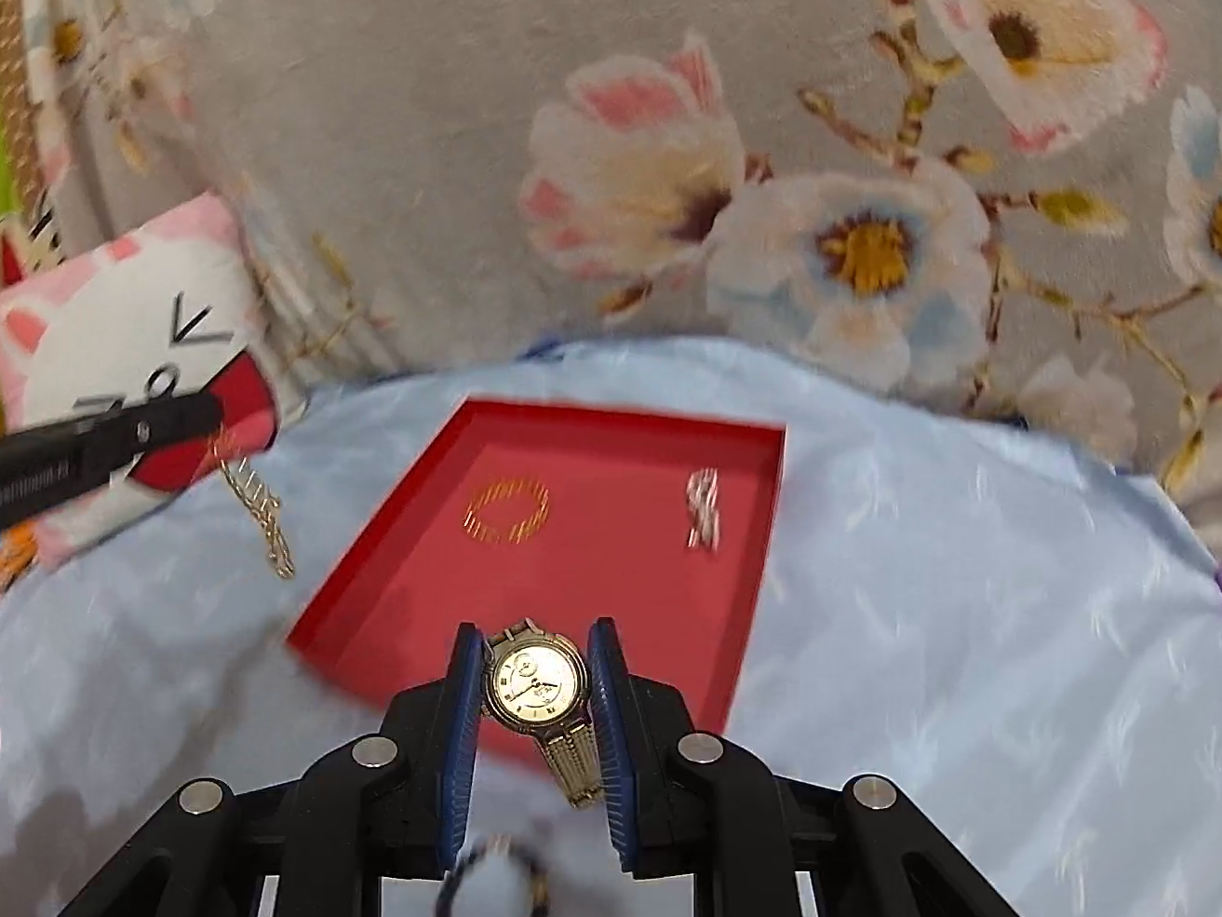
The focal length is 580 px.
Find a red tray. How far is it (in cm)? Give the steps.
Location: (608, 551)
Endpoints: (352, 546), (762, 577)
Size in the image = sqrt((762 - 352)**2 + (577 - 546)**2) = 411 px
Real size ~ 25.8 cm
Depth = focal length * real size / size in the image = 580 * 25.8 / 411 = 36.4 cm
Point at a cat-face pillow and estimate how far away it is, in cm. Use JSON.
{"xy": [158, 312], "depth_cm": 49.4}
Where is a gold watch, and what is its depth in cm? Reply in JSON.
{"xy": [535, 669], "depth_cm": 11.4}
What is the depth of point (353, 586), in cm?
35.8
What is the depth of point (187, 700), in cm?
33.3
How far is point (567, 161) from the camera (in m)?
0.36
